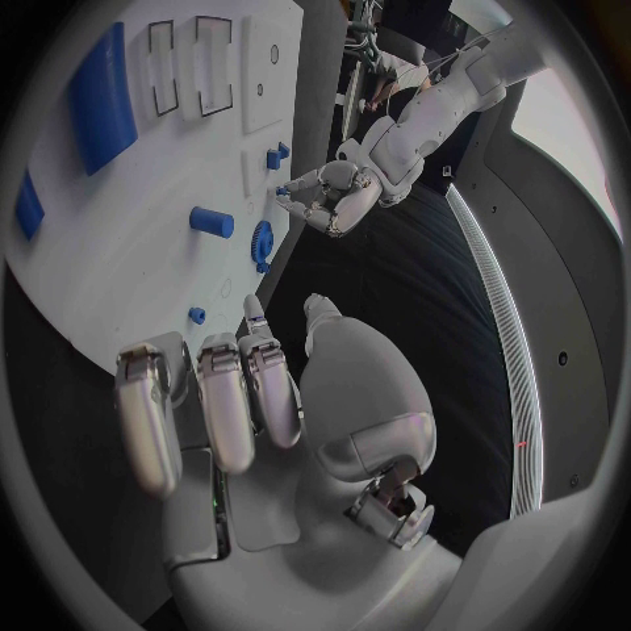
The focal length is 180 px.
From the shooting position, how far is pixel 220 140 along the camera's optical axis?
0.123 m

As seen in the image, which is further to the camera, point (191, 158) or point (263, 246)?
point (263, 246)

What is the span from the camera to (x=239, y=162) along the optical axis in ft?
0.538

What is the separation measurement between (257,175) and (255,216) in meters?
0.061

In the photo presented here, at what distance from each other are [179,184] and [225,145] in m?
0.063

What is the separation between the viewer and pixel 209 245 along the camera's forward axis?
0.539 feet

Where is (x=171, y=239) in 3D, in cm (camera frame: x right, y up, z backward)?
(-11.0, 4.7, -11.0)

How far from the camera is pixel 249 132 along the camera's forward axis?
147 mm

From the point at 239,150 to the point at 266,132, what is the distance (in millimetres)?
61

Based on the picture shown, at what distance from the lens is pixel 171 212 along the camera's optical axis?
0.103m

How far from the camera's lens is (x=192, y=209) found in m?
0.122

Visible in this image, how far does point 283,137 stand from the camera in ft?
0.760

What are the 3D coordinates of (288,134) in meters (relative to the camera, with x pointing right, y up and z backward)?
(-0.037, 0.246, -0.243)

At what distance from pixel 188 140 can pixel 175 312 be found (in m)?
0.119

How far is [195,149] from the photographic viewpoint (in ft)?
0.333

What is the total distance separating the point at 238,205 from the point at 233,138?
70 mm

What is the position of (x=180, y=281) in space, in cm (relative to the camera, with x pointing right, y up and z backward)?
(-11.7, 2.3, -13.4)

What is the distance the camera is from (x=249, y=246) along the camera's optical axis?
0.884 feet

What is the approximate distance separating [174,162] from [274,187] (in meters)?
0.214
